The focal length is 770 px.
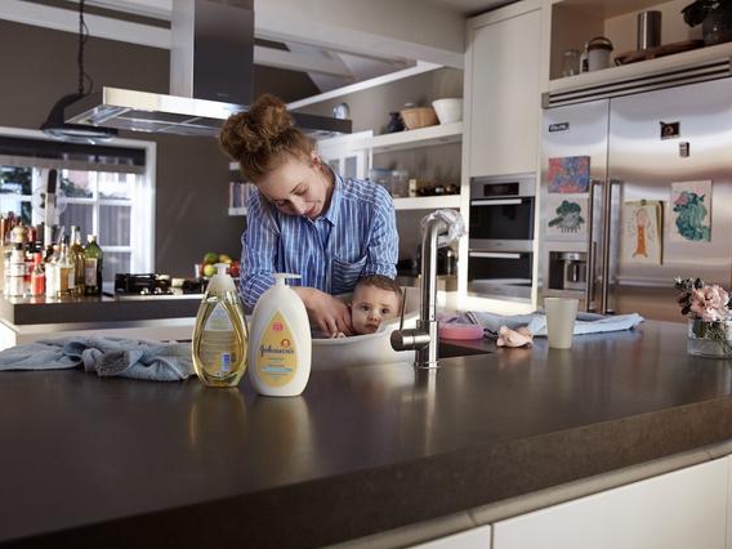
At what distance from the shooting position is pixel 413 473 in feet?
2.84

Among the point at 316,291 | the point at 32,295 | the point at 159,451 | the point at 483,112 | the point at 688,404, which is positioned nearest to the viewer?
the point at 159,451

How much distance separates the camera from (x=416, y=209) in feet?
19.0

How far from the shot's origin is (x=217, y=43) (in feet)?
12.1

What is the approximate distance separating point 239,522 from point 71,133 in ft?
13.8

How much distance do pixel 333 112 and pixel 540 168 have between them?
2.77 metres

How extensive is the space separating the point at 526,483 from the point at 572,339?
3.55 feet

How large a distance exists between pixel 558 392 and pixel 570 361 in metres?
0.38

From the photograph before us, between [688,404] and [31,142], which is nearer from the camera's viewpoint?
[688,404]

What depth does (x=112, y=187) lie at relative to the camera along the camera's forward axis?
717 cm

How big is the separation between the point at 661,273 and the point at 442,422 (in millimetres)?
3037

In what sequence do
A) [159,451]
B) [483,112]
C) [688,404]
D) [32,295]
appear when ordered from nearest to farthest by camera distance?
1. [159,451]
2. [688,404]
3. [32,295]
4. [483,112]

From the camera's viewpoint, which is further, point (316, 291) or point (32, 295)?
point (32, 295)

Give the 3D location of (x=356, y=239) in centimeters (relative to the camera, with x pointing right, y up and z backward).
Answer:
(-3, 10, -216)

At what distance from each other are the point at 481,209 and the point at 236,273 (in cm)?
161

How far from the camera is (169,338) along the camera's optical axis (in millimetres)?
3800

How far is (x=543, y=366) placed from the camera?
1578mm

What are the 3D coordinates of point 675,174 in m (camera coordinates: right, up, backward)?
(1.50, 0.48, -3.69)

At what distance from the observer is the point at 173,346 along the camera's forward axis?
1439 millimetres

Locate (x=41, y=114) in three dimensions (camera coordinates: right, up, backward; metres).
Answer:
(-2.71, 1.34, -6.45)

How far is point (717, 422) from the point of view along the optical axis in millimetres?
1269

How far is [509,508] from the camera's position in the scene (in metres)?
1.08

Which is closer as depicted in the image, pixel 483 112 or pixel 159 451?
pixel 159 451
